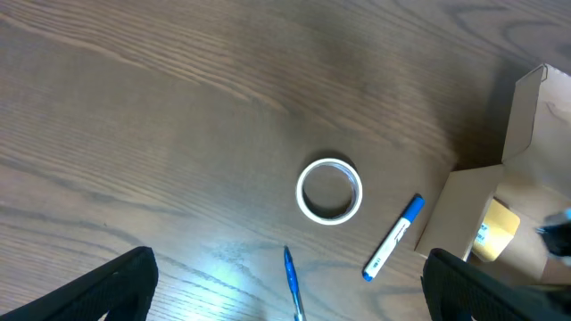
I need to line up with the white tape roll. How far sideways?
Right by 5.6 cm
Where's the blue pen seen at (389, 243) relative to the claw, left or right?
Right
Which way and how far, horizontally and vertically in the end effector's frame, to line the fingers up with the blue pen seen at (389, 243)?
Right by 14.3 cm and down by 21.0 cm
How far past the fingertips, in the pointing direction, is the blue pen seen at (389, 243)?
24.2 cm
